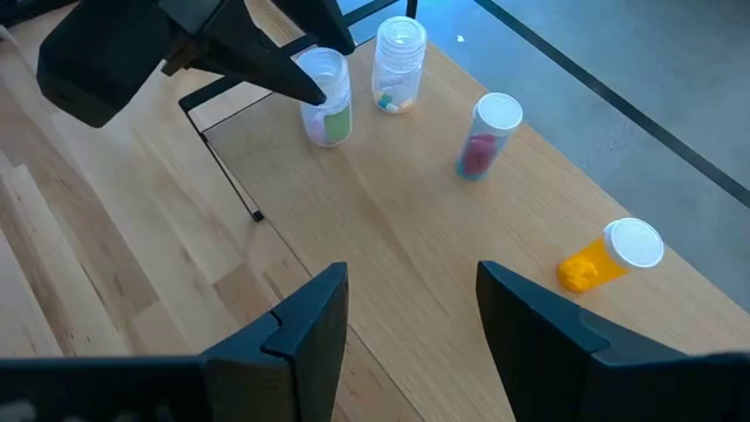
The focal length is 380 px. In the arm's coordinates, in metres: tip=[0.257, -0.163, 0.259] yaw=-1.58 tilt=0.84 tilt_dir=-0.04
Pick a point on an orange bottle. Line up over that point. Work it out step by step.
Orange bottle: at (609, 258)
Where the gripper would land: (393, 341)
Gap right in the picture ≈ 0.109 m
Gap up in the picture ≈ 0.034 m
Picture right, in the arm's axes = (cos(yaw), sin(yaw)) = (cos(-1.58), sin(-1.58)) = (-0.009, -1.000)
Picture up, in the arm's axes = (-sin(yaw), cos(yaw)) = (1.000, -0.009)
Move = gap right × picture right + gap up × picture up = 0.109 × (-0.009, -1.000) + 0.034 × (1.000, -0.009) = (0.033, -0.109) m
Goal = tip + move = (0.257, -0.163) + (0.033, -0.109) = (0.290, -0.272) m
Distance to move = √(0.033² + (-0.109)²) = 0.114 m
Already lined up (within 0.02 m)? 0.114 ≥ 0.02, so no
